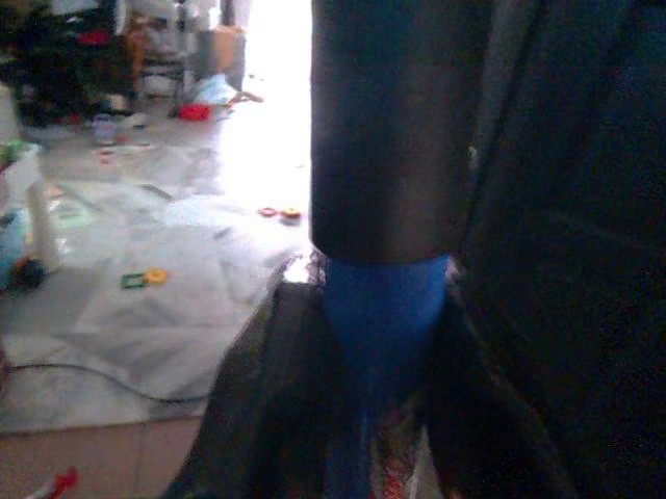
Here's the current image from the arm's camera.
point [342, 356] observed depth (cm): 7.1
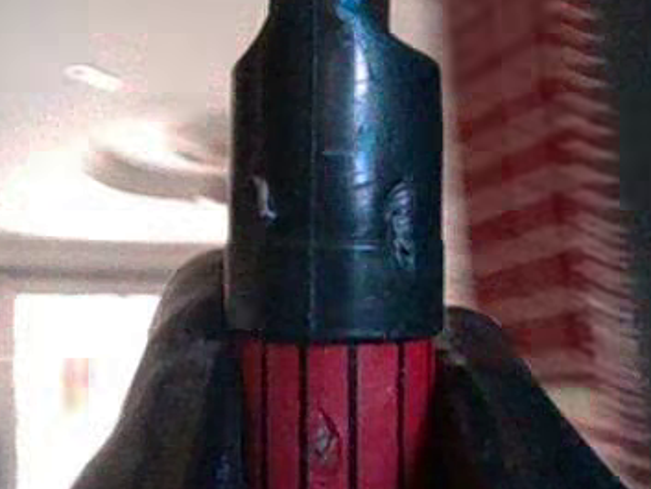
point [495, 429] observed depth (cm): 6.8
